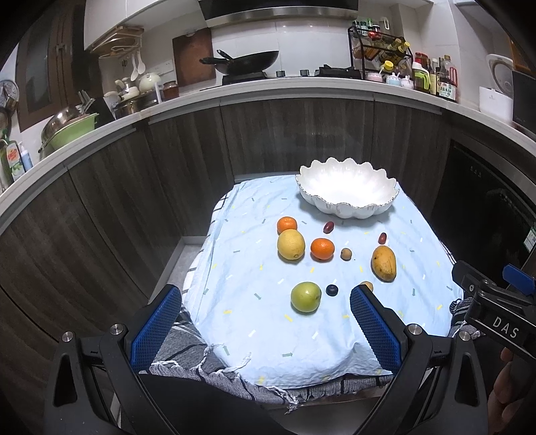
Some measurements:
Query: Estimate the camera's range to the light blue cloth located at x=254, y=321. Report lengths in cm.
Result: 30.2
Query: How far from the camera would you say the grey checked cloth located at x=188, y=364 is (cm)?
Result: 17.9
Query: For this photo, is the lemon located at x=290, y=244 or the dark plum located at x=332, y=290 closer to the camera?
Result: dark plum
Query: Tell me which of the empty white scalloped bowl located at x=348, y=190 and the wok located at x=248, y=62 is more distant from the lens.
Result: wok
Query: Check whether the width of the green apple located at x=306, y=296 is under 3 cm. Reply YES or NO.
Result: NO.
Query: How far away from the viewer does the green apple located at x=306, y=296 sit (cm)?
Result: 28.6
